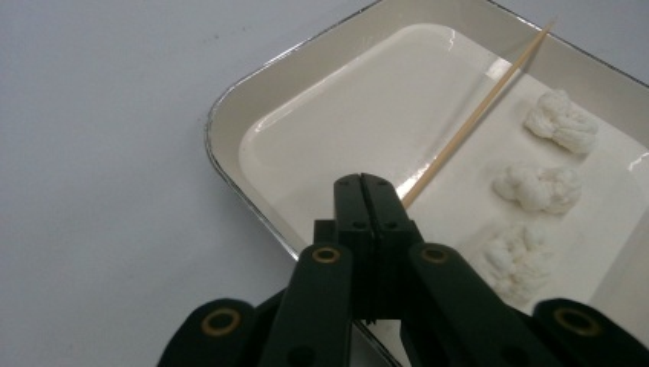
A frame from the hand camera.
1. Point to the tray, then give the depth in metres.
(230,115), 0.125m
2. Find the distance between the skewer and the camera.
The camera sees the skewer at a depth of 0.147m.
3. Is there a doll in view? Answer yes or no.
no
